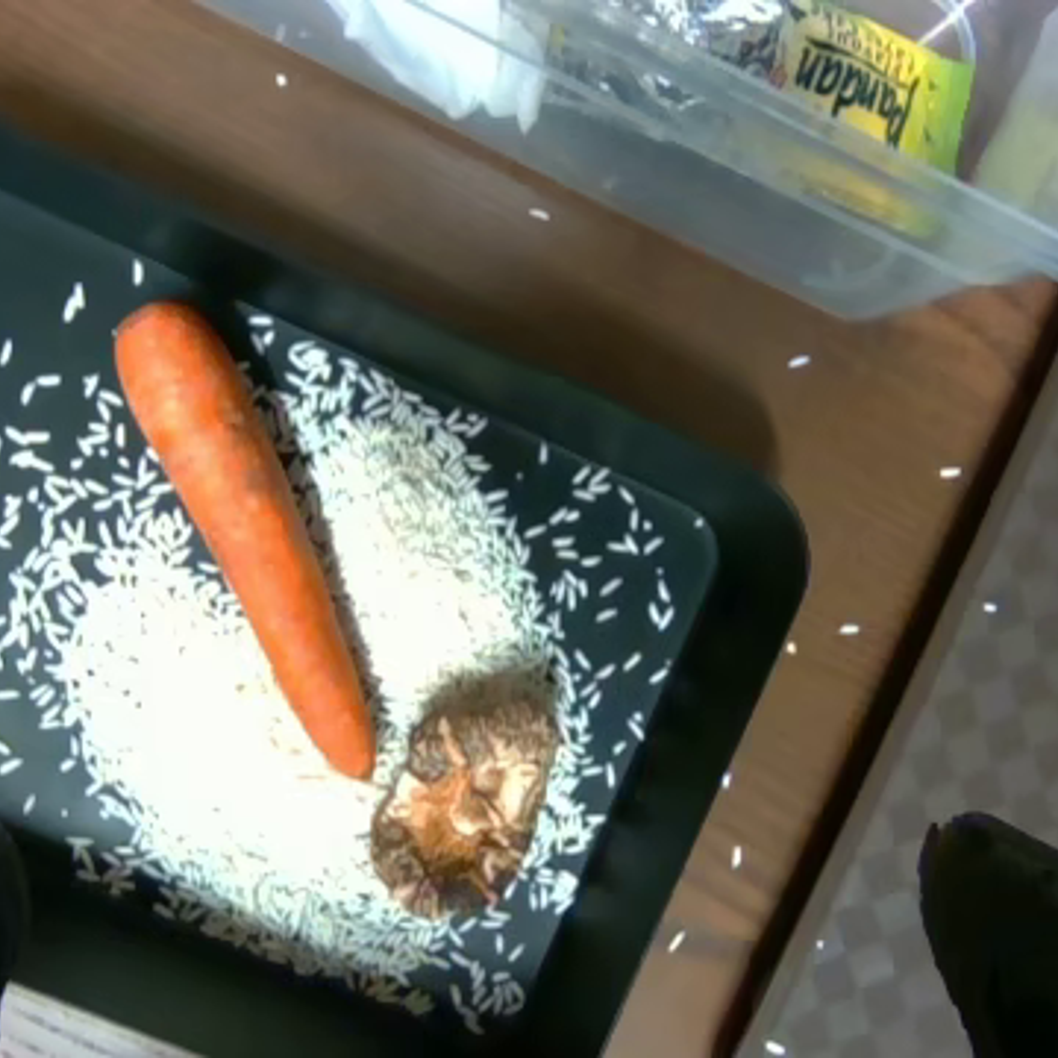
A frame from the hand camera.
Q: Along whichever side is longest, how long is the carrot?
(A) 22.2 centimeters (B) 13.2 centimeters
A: (B) 13.2 centimeters
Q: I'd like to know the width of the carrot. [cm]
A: 2.3 centimeters
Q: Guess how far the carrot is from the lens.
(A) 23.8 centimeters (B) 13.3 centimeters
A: (A) 23.8 centimeters
